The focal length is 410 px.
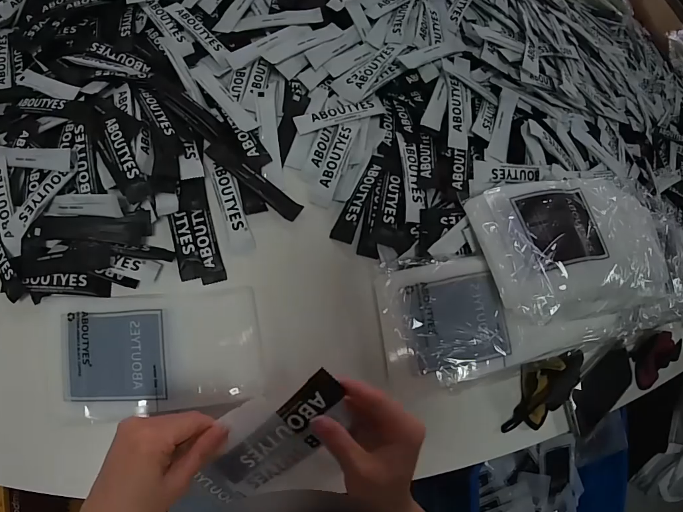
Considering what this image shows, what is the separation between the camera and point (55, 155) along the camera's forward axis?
13.16 inches

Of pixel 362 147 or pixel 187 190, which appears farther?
pixel 362 147

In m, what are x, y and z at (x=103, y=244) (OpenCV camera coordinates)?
(-0.225, -0.012, 0.341)

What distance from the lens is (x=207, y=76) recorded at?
433mm

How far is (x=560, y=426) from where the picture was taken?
44.6 cm

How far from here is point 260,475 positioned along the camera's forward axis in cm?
27.6

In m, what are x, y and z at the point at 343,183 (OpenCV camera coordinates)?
(0.004, -0.080, 0.447)

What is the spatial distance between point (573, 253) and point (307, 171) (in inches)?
11.81

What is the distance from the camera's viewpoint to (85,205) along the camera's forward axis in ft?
1.124

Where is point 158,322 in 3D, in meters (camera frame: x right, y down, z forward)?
(-0.169, 0.064, 0.349)

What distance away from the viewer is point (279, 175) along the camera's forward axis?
434 mm

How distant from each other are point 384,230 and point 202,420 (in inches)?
10.59

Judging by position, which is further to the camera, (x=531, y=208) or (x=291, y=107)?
(x=291, y=107)

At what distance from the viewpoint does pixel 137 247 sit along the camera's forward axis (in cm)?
35.6

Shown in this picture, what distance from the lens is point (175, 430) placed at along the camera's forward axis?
0.238 metres

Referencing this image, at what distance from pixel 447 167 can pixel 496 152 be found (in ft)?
0.220

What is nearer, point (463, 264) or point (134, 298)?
point (134, 298)

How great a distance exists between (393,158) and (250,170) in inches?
6.69

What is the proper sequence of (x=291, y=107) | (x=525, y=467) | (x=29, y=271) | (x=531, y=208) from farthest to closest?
(x=525, y=467)
(x=291, y=107)
(x=531, y=208)
(x=29, y=271)

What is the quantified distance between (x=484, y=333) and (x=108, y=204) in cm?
38.8

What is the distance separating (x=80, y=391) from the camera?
0.305m

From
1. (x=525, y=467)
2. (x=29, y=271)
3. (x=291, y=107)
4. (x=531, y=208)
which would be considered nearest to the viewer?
(x=29, y=271)

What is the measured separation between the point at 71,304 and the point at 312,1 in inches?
18.80
